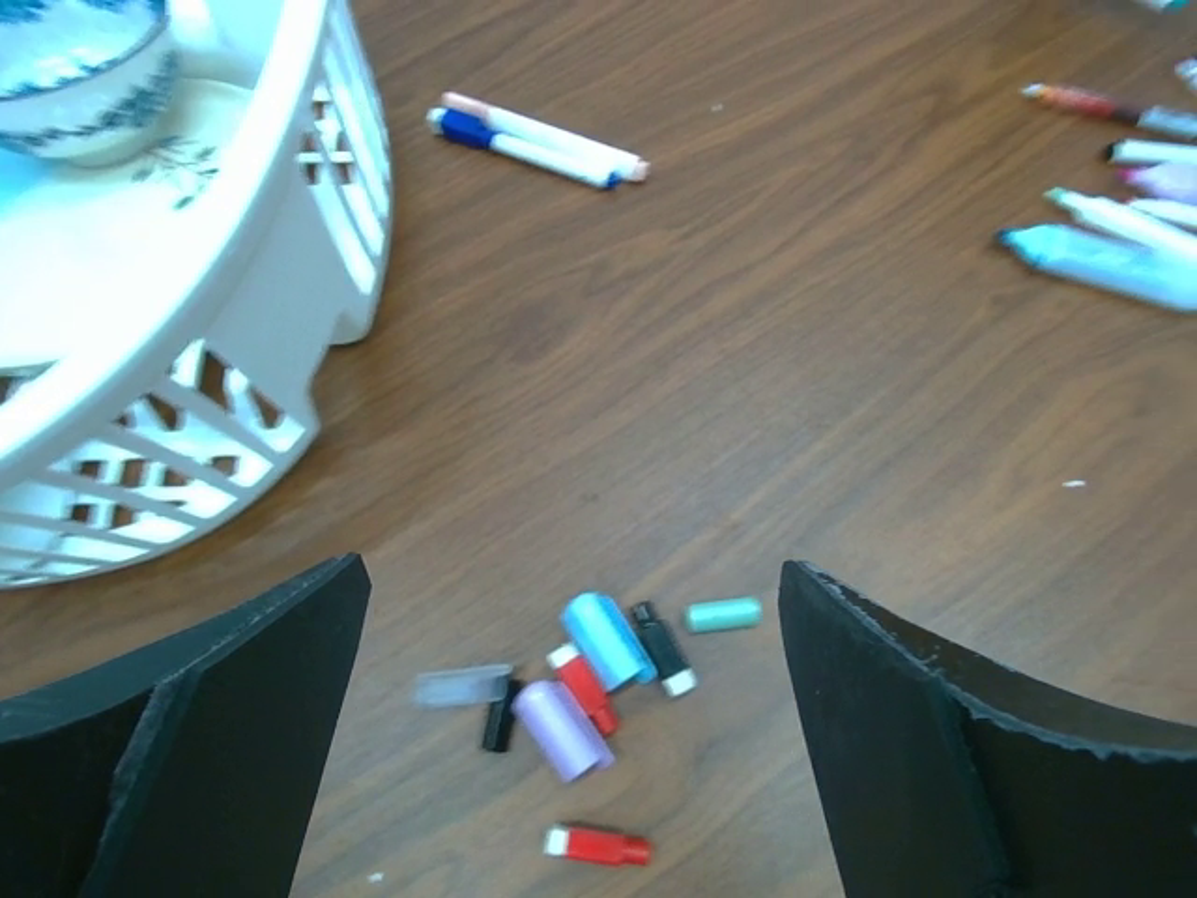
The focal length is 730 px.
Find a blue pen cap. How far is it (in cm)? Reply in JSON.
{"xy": [591, 618], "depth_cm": 30.4}
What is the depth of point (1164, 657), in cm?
31.1
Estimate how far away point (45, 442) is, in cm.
19.7
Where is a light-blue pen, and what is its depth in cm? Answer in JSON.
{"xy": [1119, 266], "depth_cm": 35.4}
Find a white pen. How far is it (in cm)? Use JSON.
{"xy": [629, 167], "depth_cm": 38.6}
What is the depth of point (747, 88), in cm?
41.2
